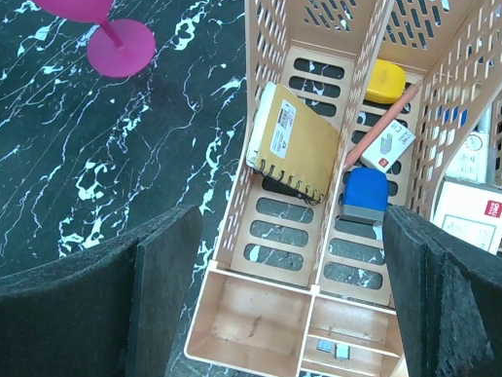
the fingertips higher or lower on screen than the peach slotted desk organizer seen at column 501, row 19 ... Lower.
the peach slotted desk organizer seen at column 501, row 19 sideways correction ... Right by 14 cm.
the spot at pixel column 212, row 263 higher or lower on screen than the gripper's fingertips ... Lower.
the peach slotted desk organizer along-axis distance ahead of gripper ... 15 cm.
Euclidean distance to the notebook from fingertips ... 20 cm.
